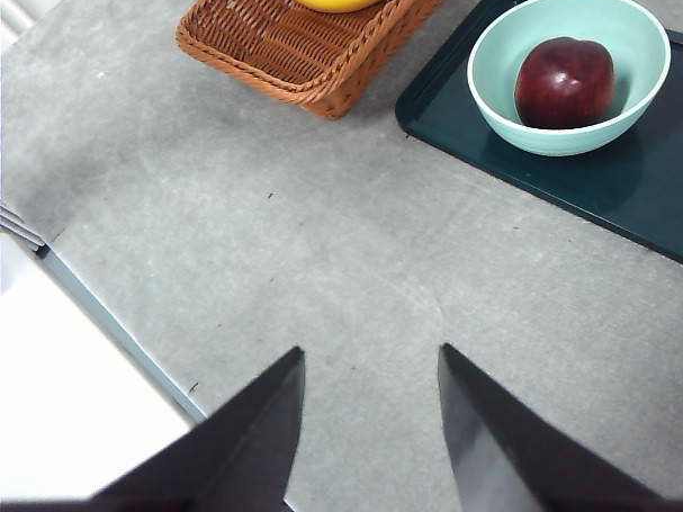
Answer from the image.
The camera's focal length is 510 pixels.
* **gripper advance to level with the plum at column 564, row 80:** 23cm.
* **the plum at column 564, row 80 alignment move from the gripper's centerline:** Right 12cm; up 5cm.
